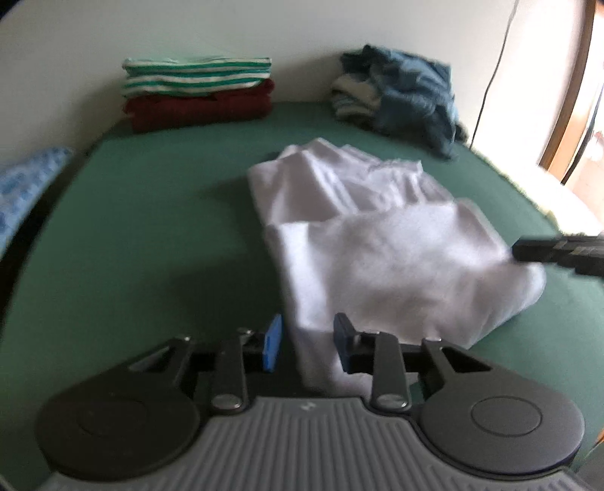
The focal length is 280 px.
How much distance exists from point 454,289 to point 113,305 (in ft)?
0.868

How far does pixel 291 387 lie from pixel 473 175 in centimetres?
45.9

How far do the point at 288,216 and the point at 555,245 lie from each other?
0.807ft

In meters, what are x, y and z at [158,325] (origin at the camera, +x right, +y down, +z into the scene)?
(-0.111, 0.052, 0.179)

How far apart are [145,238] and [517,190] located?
0.584 metres

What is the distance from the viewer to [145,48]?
0.392m

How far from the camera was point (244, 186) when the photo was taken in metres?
0.314

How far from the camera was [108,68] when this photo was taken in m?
0.384

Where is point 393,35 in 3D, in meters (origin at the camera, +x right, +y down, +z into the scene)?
(0.198, -0.533, 0.520)

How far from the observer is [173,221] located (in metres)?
0.259

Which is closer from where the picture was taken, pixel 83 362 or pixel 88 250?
pixel 83 362

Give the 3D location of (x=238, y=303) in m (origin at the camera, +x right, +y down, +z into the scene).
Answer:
(-0.055, 0.037, 0.203)

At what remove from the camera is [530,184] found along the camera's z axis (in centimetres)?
80.9

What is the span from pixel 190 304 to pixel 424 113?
19.77 inches

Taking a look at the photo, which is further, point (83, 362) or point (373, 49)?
point (373, 49)

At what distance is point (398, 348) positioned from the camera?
9.0cm

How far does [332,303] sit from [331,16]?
2.046 ft

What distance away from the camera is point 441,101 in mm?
460

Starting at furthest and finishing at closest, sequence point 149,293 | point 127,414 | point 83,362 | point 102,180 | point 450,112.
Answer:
point 450,112, point 102,180, point 149,293, point 83,362, point 127,414

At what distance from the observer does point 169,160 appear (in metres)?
0.346

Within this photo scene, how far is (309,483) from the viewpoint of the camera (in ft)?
0.119

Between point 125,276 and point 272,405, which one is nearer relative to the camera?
point 272,405

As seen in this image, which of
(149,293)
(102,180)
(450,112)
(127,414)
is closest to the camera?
(127,414)
